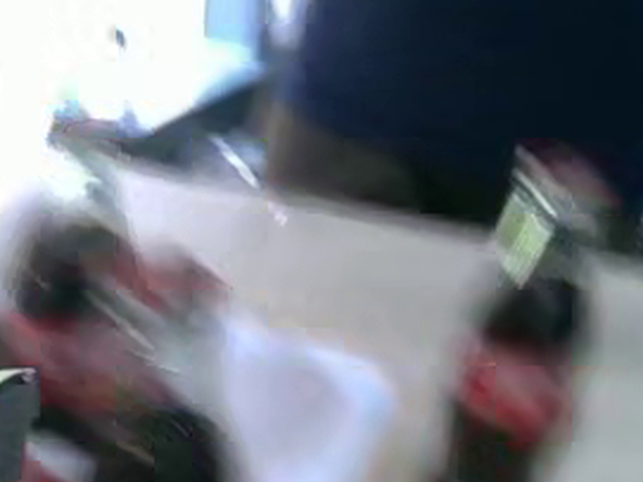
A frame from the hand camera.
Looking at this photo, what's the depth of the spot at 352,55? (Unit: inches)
34.5in.
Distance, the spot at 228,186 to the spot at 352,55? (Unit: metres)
0.175m.
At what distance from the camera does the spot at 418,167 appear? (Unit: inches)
34.9in.
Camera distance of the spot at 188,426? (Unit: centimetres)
24.5cm.
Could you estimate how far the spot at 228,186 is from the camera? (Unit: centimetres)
80.9cm.
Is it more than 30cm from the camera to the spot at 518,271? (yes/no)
Yes.
